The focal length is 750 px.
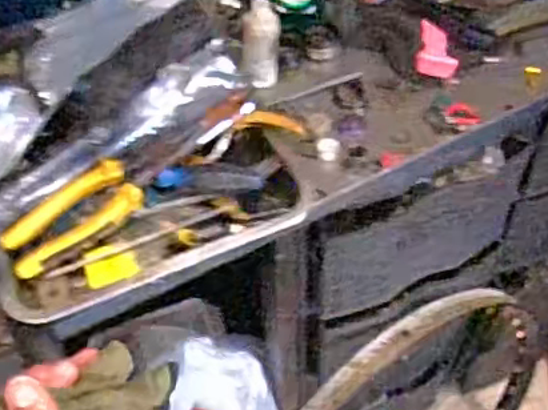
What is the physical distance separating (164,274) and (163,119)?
0.15m

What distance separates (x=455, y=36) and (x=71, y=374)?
71.3 cm

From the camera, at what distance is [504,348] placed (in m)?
1.26

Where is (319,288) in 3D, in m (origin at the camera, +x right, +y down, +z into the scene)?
(0.057, 0.104, 0.968)

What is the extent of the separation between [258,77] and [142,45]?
187 millimetres

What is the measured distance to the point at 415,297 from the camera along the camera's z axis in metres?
1.02

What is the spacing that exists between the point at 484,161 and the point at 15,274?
53.7cm

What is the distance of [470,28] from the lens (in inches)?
37.84

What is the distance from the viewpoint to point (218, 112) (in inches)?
28.45

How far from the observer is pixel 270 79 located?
0.91 m

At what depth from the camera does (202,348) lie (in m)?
1.08

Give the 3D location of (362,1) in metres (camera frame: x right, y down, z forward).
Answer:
(0.118, -0.277, 0.998)

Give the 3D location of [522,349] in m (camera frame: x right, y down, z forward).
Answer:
(0.412, 0.237, 1.272)

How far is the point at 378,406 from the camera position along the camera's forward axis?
120.7cm

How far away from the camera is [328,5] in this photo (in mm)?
995

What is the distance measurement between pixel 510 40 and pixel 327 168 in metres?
0.31

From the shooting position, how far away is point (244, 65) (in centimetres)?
87.3
